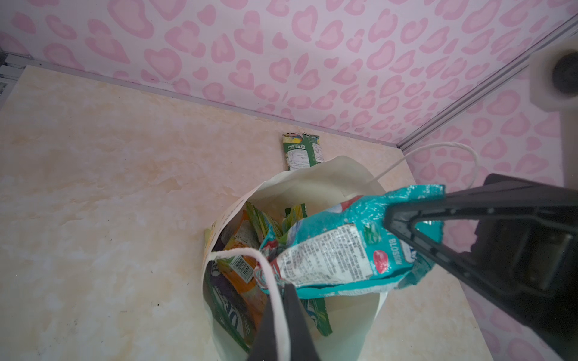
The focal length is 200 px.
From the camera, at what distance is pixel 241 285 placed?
0.880 ft

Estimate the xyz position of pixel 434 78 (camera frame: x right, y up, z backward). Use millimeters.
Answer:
(464, 287, -612)

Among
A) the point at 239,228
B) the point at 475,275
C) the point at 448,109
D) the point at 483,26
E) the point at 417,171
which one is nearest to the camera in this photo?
the point at 475,275

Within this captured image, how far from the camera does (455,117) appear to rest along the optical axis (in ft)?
2.394

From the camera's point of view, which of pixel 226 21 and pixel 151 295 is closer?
pixel 151 295

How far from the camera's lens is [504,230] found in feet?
0.371

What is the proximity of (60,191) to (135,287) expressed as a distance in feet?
0.629

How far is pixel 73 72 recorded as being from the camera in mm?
428

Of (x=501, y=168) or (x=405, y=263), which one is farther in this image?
(x=501, y=168)

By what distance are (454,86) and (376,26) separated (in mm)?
389

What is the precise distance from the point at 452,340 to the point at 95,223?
850 millimetres

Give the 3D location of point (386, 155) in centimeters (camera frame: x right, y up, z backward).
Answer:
(40.9, 8.9, -78.4)

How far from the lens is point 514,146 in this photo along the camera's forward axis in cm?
60.0

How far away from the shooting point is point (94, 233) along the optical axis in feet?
1.057

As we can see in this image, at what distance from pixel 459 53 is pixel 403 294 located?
0.626 m

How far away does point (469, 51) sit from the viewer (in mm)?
548

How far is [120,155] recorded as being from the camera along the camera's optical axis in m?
0.387
